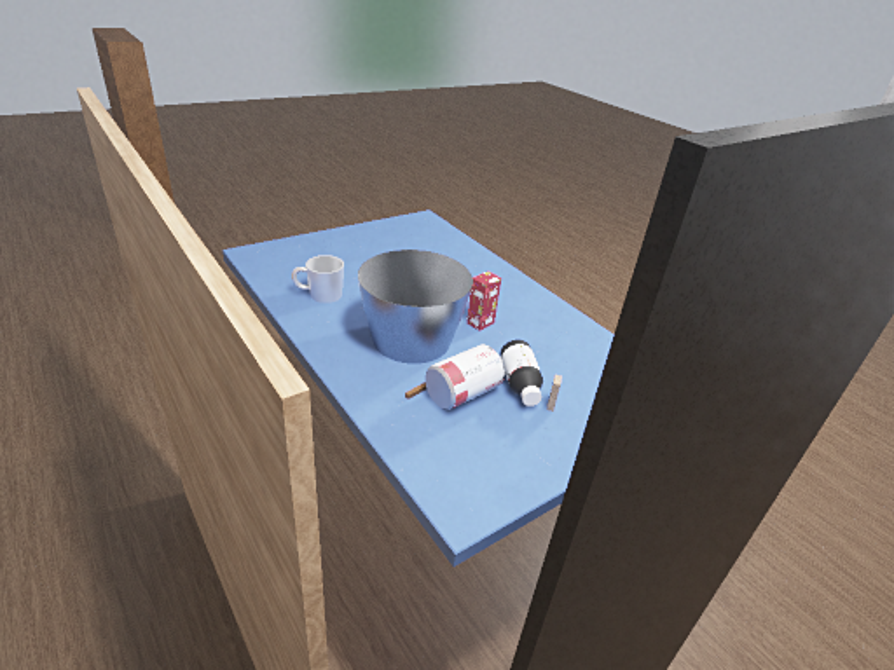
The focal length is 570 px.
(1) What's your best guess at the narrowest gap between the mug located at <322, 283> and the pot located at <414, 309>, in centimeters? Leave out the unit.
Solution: 9.8
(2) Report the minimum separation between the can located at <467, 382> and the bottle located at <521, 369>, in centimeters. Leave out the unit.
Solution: 1.0
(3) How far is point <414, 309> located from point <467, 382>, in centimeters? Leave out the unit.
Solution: 14.1
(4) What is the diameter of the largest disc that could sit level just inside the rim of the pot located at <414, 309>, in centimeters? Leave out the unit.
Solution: 19.3
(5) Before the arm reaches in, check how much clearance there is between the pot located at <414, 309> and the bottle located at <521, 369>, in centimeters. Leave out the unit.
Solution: 8.5
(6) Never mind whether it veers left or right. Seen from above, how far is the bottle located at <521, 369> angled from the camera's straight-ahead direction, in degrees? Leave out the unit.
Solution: 11
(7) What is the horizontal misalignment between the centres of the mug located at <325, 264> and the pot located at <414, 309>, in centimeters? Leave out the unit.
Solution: 22.3
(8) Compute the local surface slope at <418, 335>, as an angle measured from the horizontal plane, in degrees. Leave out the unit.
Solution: 78
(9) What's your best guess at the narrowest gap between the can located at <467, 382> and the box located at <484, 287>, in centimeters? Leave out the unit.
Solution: 12.4
